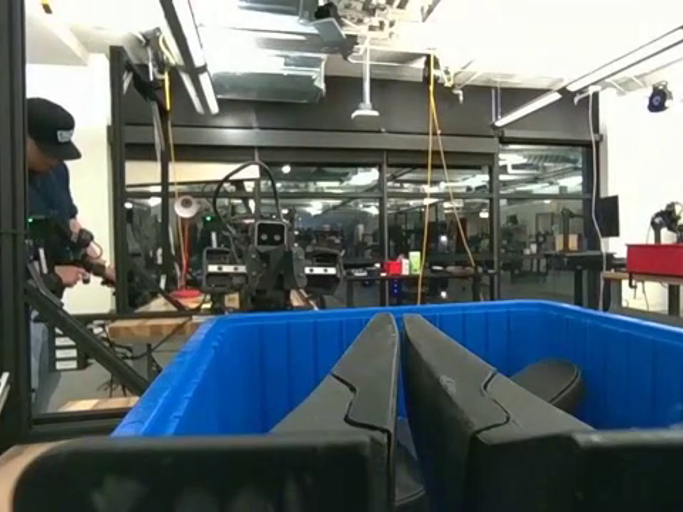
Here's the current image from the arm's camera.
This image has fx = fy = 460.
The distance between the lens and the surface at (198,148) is 225.2 in.
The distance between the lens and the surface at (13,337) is 27.3 in.
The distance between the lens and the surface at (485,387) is 2.7 in.
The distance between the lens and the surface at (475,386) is 2.7 in.
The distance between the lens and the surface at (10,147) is 27.1 in.
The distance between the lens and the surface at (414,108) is 224.1 in.
